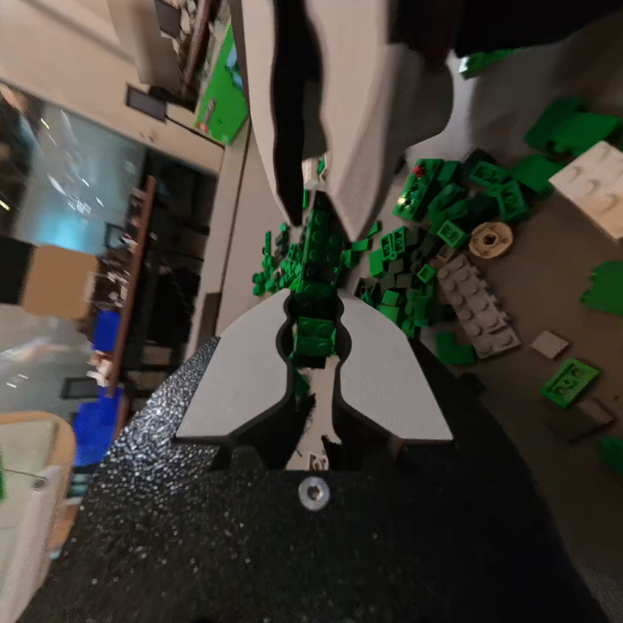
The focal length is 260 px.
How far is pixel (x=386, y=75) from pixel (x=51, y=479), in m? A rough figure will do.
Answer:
Just about 0.43 m.
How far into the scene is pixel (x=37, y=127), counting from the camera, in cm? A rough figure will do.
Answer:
Depth: 280 cm.
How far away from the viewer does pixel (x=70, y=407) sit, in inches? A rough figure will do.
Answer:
Roughly 118 in.
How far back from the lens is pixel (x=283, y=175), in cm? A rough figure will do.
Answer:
Roughly 12 cm.
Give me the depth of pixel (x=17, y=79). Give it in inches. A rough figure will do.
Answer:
Its depth is about 106 in.
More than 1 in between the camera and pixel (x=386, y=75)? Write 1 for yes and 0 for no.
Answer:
1
